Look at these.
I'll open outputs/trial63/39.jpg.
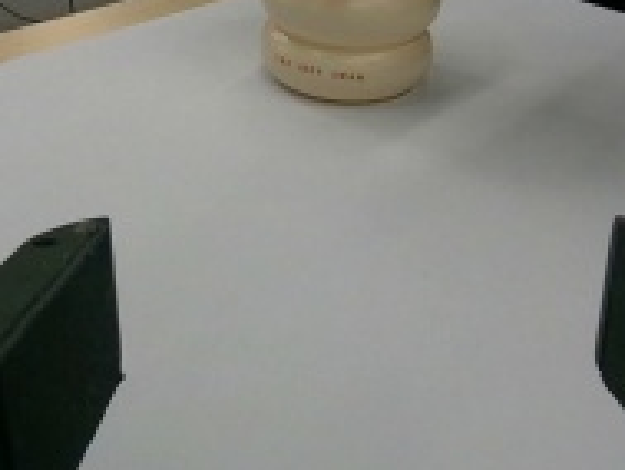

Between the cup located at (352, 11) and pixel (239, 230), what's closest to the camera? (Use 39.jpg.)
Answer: Pixel (239, 230).
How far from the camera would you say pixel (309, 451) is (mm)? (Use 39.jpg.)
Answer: Roughly 224 millimeters.
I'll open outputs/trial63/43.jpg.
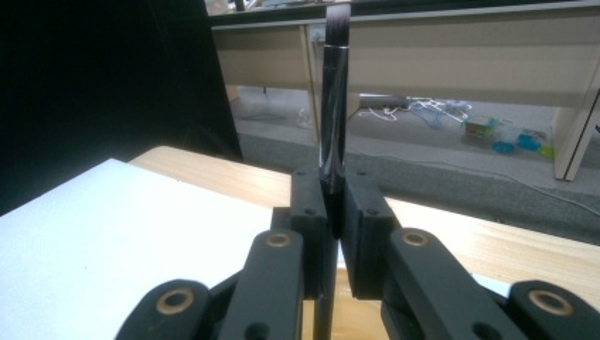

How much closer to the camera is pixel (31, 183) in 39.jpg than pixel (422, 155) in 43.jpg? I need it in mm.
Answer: 1286 millimeters.
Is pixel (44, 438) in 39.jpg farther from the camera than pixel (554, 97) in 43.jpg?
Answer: No.
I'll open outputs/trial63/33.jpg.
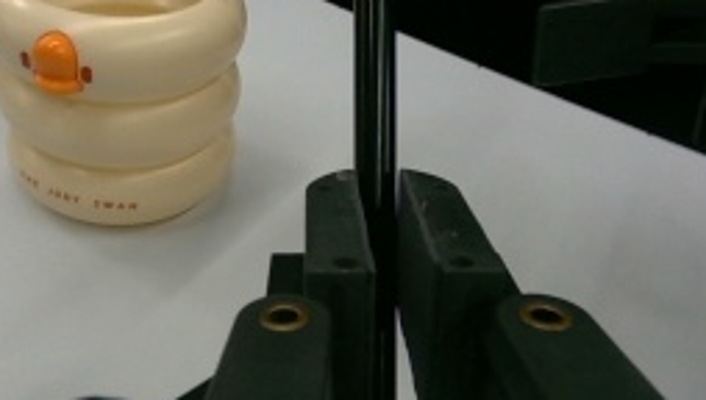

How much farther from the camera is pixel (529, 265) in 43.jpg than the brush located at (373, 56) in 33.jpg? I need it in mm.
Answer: 198 millimeters.
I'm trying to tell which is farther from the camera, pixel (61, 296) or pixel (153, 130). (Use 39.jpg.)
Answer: Pixel (153, 130).
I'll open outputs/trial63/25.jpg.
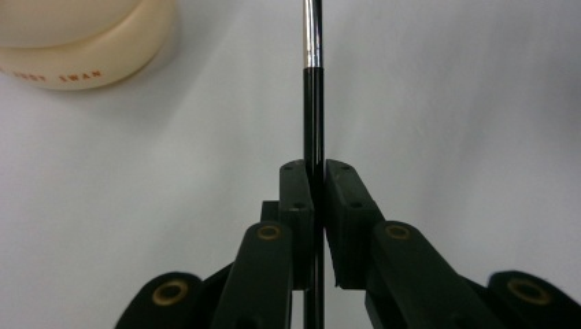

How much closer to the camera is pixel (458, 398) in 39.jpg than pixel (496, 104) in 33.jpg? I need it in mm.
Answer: 172 millimeters.
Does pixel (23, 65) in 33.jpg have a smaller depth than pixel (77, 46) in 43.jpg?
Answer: Yes.
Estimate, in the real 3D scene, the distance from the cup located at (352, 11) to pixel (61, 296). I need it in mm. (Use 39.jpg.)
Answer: Roughly 318 millimeters.
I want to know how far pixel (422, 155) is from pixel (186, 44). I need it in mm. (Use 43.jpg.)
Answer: Roughly 1253 millimeters.
